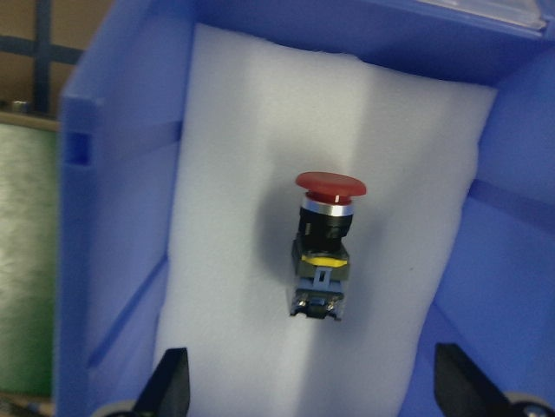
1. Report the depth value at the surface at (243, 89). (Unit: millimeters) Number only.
238
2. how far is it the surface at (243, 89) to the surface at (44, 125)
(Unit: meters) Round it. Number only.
0.11
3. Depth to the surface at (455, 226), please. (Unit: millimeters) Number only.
262
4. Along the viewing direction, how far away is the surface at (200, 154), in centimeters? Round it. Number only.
25
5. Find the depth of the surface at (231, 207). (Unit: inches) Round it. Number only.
10
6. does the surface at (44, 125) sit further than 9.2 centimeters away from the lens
Yes.
